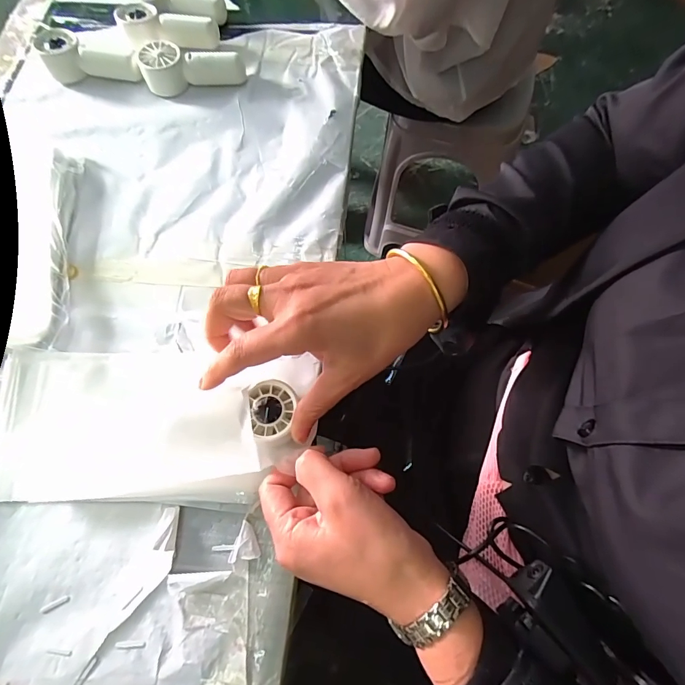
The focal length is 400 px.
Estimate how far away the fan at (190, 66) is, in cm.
45.0
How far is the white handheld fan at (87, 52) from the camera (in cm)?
46.1
